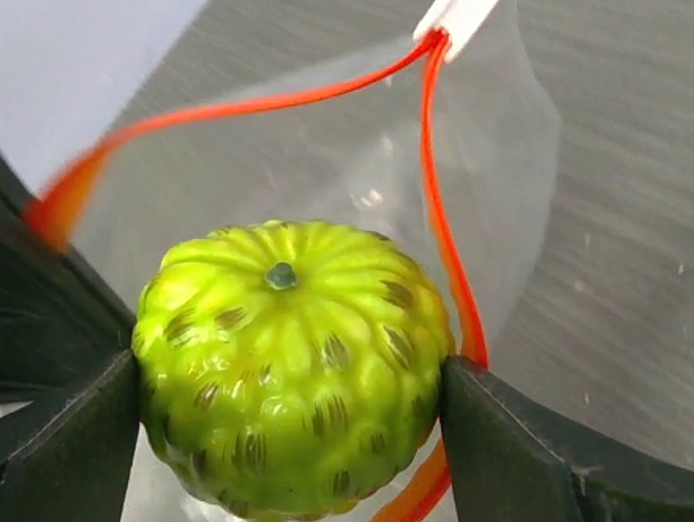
| lime-green ball pixel | <291, 356> |
| the spot at <230, 22>/the spot at <149, 304> farther from lens | The spot at <230, 22> |
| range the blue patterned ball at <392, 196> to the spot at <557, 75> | Blue patterned ball not visible |
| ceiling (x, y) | Not visible |
